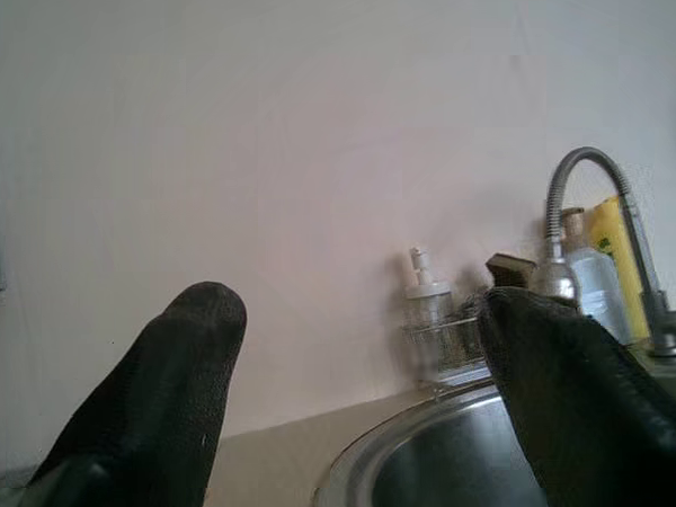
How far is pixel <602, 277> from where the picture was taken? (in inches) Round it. Roughly 22 in
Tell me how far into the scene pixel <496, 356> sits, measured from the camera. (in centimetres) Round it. Roughly 10 cm
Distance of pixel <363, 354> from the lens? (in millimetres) Roughly 611 mm
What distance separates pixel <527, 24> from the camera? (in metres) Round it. Roughly 0.67 m
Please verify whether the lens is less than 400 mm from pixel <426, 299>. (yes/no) No
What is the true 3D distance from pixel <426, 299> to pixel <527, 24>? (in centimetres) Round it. Roughly 44 cm
